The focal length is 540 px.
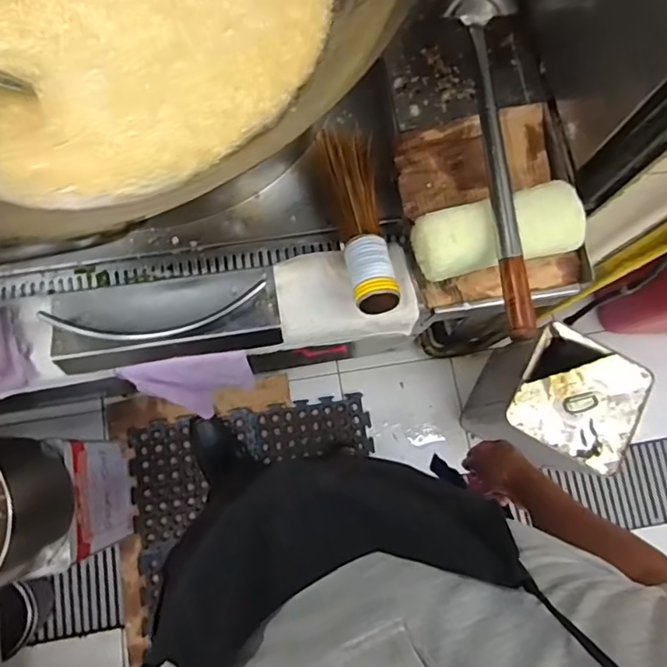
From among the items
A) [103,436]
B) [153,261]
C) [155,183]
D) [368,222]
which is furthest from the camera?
[103,436]

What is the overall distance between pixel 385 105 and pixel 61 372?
0.519 m

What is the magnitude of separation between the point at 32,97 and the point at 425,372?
1.077 m

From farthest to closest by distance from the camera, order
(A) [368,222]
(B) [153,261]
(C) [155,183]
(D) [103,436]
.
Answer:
(D) [103,436] → (B) [153,261] → (A) [368,222] → (C) [155,183]

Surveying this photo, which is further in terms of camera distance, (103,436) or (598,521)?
(103,436)

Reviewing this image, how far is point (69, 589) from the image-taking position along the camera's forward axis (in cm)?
134.4

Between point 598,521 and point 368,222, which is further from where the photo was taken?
point 368,222

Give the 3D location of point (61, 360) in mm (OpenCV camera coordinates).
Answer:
(-307, 30, 614)

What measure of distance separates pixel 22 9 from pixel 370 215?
42.2 cm

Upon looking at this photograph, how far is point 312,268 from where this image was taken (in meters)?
0.644

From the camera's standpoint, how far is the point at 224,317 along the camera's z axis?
0.619m

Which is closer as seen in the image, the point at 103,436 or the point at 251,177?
the point at 251,177

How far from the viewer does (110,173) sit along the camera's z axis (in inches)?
20.25

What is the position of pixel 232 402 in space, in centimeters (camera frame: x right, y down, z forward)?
(-25.9, 17.6, 139.7)

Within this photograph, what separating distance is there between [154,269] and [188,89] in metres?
0.239

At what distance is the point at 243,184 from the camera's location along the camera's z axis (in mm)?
727

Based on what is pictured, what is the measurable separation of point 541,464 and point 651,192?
75.8 centimetres

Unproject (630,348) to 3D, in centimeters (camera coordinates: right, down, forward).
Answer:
(80.3, 3.9, 146.6)

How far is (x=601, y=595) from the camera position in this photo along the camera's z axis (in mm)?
256

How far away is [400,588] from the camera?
0.917 ft

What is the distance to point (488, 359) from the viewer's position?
1378mm

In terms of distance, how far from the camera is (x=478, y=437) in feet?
4.574

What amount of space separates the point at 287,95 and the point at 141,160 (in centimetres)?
16.0
